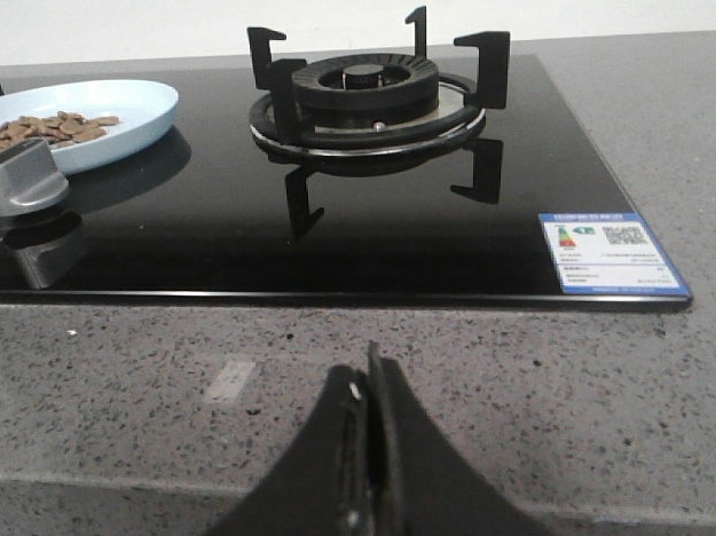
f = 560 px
### Which of these two is further from the camera: point (585, 253), point (266, 119)?
point (266, 119)

### how far apart point (253, 434) and point (572, 326)
Report lengths in mm.
125

### What distance separates point (253, 434) from the camera, in mm?
183

### From where this photo was taken, how far away is point (12, 378), in mm?
212

